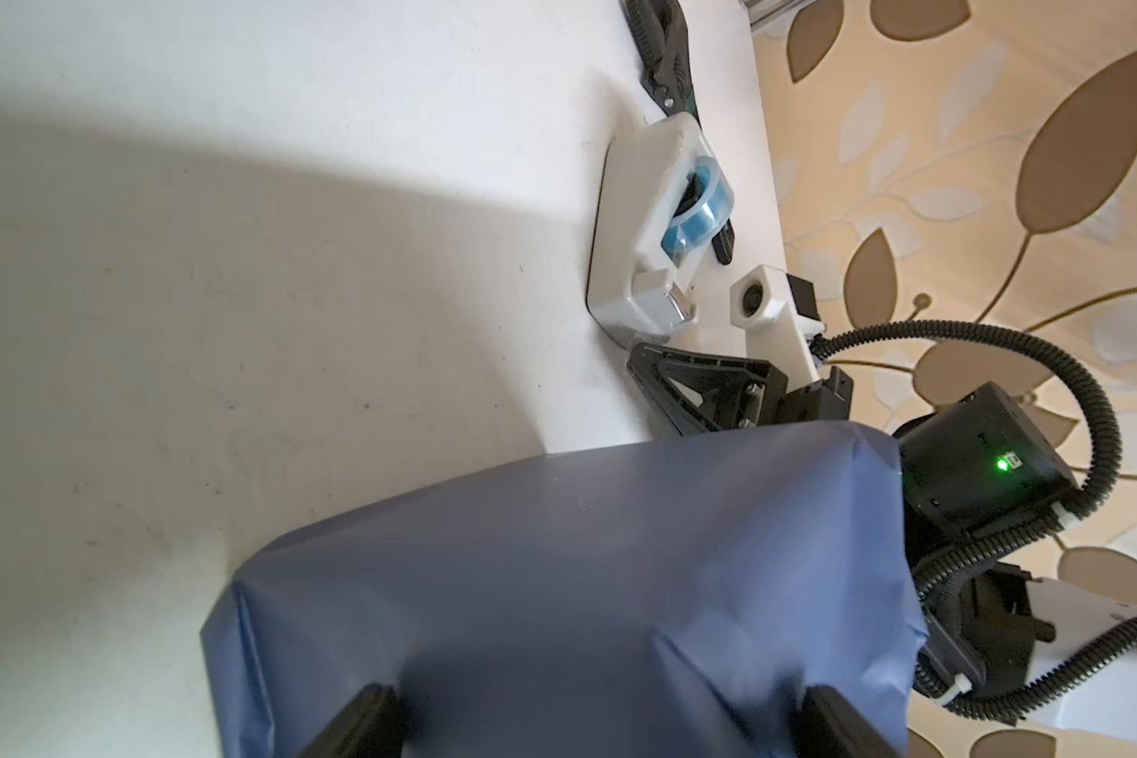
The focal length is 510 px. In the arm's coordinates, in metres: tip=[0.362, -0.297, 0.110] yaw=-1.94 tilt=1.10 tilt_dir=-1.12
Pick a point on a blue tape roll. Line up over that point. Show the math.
Blue tape roll: at (701, 220)
Going straight down, the gripper lands at: (597, 720)
Error right in the picture ≈ 0.140 m
Error up in the picture ≈ 0.190 m
Picture right, in the arm's axes = (cos(yaw), sin(yaw)) = (cos(-1.94), sin(-1.94)) = (-0.361, -0.933)
Picture up, in the arm's axes = (-sin(yaw), cos(yaw)) = (0.933, -0.361)
Move = error right · picture right + error up · picture up = 0.140 · (-0.361, -0.933) + 0.190 · (0.933, -0.361) = (0.127, -0.199) m
Target = tip + move = (0.362, -0.297) + (0.127, -0.199) = (0.489, -0.496) m
Distance to move = √(0.127² + (-0.199)²) = 0.236 m
Already lined up (within 0.02 m)? 0.236 ≥ 0.02, so no
